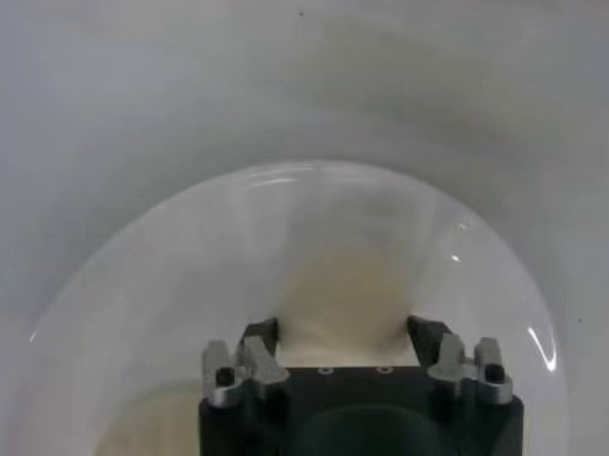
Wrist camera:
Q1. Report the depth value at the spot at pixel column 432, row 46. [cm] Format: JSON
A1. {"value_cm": 24.7}

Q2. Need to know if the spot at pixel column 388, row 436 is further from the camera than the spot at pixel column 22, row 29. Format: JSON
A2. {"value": false}

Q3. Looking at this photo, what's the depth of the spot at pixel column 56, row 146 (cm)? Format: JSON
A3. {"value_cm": 21.8}

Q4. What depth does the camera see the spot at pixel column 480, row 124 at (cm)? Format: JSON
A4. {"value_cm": 25.4}

